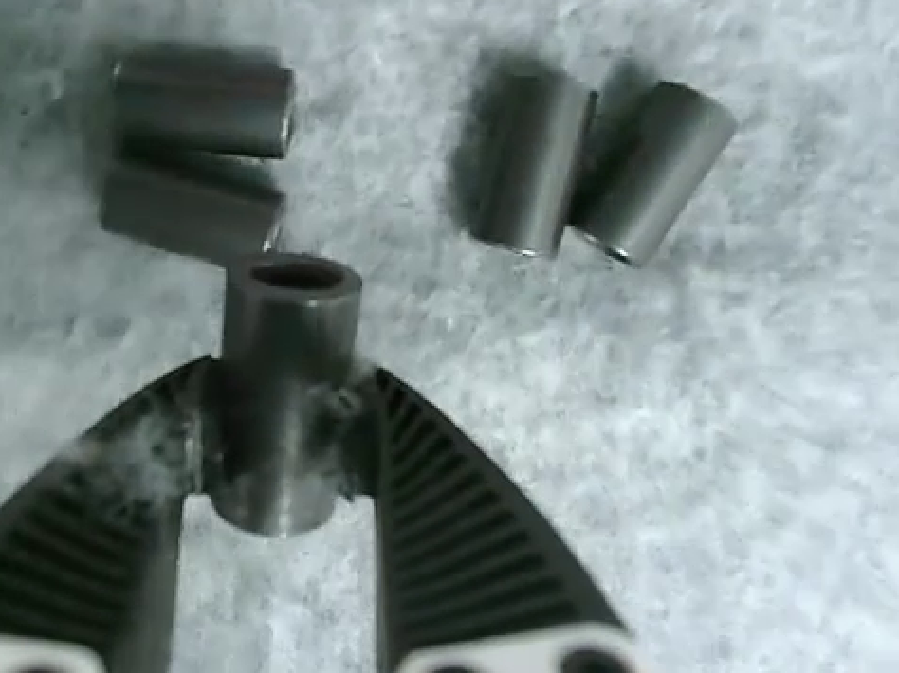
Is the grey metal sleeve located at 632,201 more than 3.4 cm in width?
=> No
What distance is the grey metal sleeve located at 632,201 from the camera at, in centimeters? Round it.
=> 16
